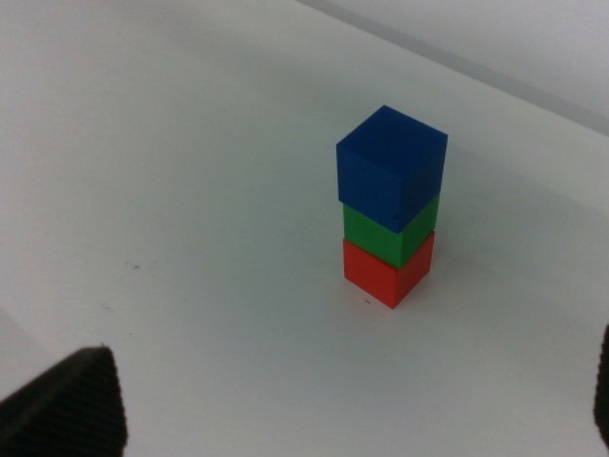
Tell me how far into the scene point 397,129 sits, measured from the camera.
Answer:
36.8 centimeters
Could you figure out which of point 14,85 and point 12,273 is farther away?
Answer:
point 14,85
From this vantage point, how far off is point 94,92?
Answer:
63.7 centimeters
I'd like to know which is nearer the camera: point 152,407 or point 545,132.
Answer:
point 152,407
What's the camera's distance to point 409,206?
Answer:
37.1 centimeters
Give me the direct distance from point 409,206 to point 152,407.
Answer:
22.0 centimeters
What's the as-the-crow-flies distance from point 12,273 to point 397,129?
Answer:
32.8 centimeters
